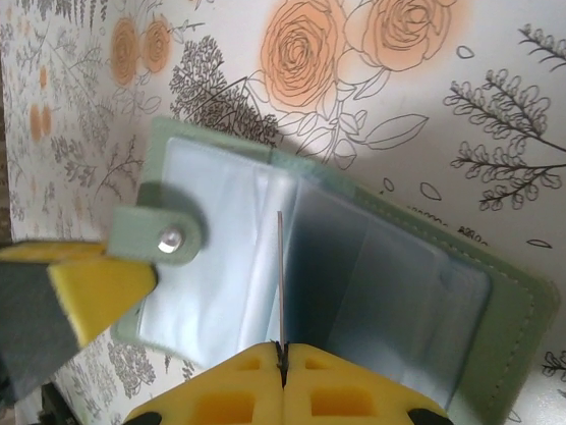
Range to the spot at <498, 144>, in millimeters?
98 mm from the camera.
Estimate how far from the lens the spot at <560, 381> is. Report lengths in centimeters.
9.3 cm, roughly.
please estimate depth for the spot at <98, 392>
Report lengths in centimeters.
32.9 cm, roughly.
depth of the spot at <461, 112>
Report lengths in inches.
Maybe 4.1 in.
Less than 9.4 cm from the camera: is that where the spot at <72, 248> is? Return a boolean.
false
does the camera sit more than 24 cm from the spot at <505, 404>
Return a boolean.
false
